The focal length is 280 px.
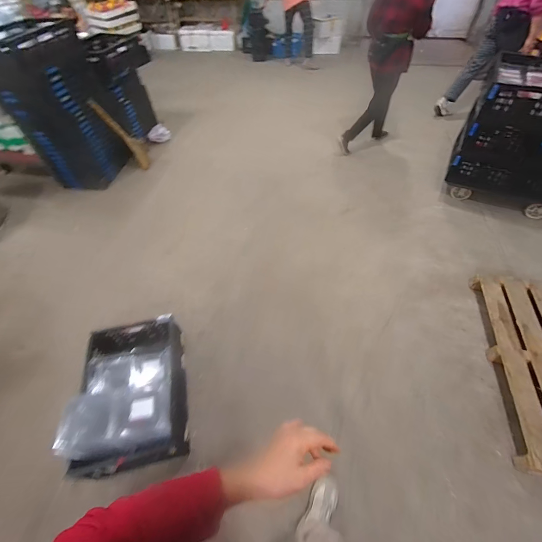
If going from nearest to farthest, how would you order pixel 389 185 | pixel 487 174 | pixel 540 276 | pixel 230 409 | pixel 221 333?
1. pixel 230 409
2. pixel 221 333
3. pixel 540 276
4. pixel 487 174
5. pixel 389 185

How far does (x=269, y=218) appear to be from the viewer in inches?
86.79

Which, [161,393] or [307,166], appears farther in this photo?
[307,166]

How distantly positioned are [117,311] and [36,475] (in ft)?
2.723

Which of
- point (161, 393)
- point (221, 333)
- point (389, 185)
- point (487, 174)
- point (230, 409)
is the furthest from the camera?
point (389, 185)

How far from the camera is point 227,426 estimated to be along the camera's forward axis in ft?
4.308

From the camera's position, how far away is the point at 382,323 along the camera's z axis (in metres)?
1.713

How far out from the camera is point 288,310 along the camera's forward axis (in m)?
1.842

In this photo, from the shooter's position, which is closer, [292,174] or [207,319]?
[207,319]

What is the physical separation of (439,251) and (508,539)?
1.500 m

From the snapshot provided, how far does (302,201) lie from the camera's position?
2.296 meters

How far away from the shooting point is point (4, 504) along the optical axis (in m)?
1.212

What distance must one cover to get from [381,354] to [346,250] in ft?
2.698

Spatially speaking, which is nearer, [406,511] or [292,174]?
[406,511]

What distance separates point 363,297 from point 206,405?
1184mm

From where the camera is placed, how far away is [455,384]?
1469 millimetres

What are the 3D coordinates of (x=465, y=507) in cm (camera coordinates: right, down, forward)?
(80.8, 98.1, 115.2)

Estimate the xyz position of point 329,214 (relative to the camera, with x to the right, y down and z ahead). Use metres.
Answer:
(0.472, -0.457, 2.243)

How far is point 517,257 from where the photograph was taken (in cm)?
187.7

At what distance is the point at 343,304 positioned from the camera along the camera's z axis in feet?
6.162

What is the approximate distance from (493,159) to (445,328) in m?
1.389

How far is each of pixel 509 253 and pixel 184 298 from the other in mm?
2215

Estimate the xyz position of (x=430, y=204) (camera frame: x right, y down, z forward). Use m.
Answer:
(1.339, -0.560, 2.328)
